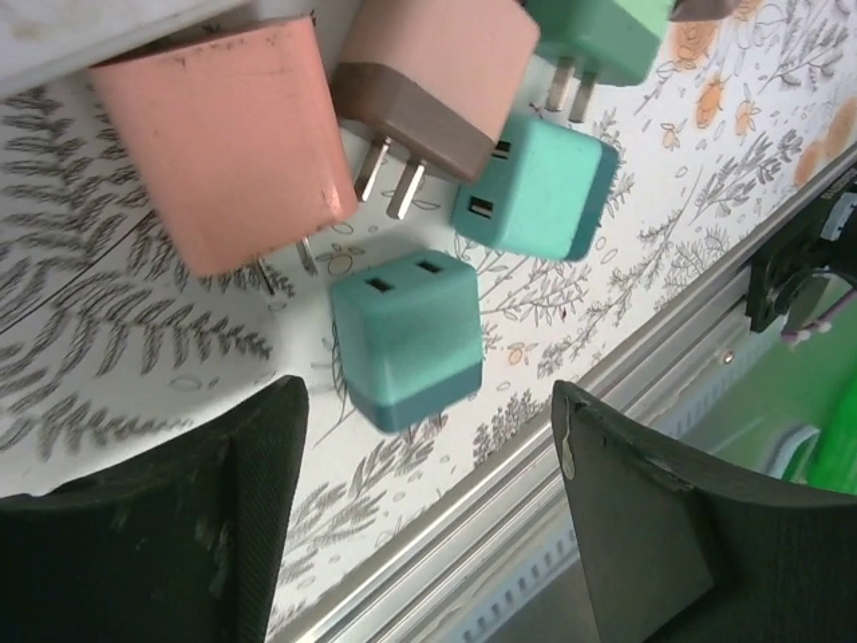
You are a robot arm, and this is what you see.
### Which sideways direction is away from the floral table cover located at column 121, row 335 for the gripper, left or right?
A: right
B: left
A

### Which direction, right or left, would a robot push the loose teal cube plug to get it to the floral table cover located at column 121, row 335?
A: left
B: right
A

